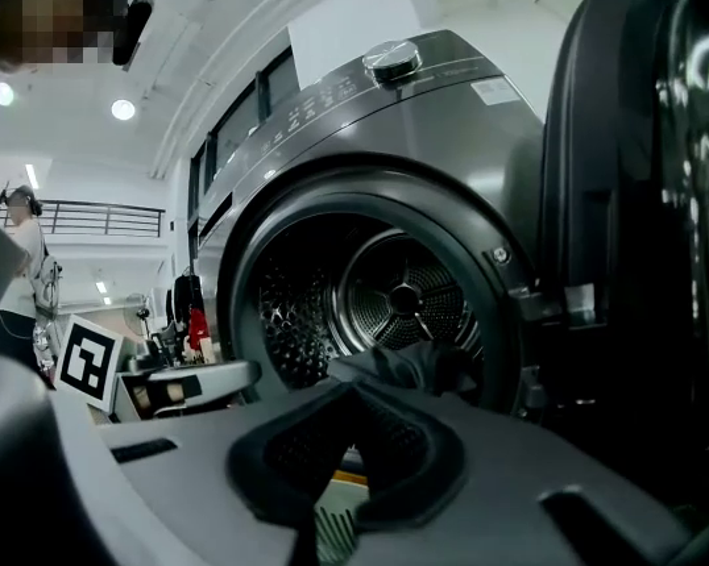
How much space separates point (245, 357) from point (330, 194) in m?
0.318

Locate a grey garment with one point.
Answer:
(425, 365)

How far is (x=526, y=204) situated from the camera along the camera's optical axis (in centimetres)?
11.8

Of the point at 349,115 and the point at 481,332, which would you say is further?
the point at 349,115

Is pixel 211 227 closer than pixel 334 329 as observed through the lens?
Yes

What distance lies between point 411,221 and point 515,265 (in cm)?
9.5

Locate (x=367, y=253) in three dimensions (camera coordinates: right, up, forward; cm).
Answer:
(4.4, 10.6, 69.8)

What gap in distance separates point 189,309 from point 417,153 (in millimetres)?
3334

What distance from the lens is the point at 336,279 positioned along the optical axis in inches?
28.19

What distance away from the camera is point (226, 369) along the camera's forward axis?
0.505 ft

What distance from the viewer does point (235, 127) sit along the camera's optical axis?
2648 mm

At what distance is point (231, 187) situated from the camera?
0.282 metres

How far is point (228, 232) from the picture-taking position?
282mm

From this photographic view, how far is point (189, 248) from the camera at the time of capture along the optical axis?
326.8cm

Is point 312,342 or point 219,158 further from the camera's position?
point 219,158

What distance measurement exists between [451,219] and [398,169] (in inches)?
2.70

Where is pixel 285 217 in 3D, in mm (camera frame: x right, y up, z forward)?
(-90, 85, 244)

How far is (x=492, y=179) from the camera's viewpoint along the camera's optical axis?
12.8 cm
